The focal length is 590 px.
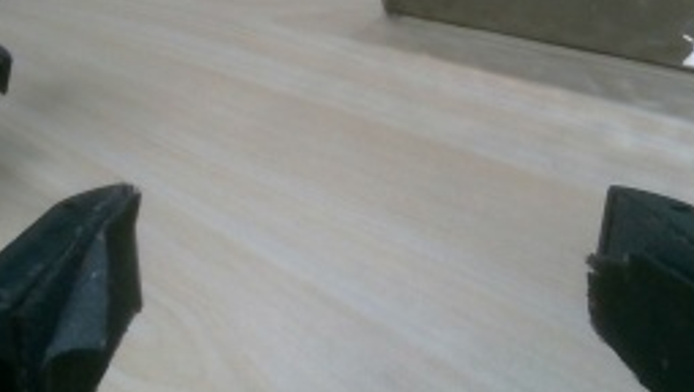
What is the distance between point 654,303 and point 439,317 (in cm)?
10.4

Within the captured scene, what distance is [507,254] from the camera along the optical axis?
0.647ft

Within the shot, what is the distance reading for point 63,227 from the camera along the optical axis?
0.262ft

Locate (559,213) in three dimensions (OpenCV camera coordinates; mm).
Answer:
(71, 6, 205)

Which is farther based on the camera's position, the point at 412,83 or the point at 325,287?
the point at 412,83

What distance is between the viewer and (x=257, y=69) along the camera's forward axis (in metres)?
0.309

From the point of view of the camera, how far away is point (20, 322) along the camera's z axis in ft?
0.202

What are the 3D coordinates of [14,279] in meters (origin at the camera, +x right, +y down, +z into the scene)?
(-0.038, 0.010, 0.066)

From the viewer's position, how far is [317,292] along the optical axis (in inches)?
7.95

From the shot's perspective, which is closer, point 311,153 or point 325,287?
point 325,287

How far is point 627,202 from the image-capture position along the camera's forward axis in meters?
0.093

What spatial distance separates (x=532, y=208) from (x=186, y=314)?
0.413ft

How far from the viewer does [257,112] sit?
282 millimetres

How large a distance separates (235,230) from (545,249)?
0.370ft

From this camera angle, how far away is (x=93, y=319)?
7.9 centimetres

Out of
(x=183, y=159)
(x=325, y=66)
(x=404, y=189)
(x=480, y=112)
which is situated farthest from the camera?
(x=325, y=66)

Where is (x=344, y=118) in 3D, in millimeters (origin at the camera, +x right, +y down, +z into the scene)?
(-2, -35, 264)

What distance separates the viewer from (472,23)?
28.5 cm

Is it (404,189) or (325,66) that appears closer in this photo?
(404,189)

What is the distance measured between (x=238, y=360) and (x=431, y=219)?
0.271 ft

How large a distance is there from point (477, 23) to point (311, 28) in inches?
3.68

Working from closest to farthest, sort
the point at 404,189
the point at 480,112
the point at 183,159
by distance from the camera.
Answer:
the point at 404,189 < the point at 480,112 < the point at 183,159

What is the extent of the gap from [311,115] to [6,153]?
0.170 m
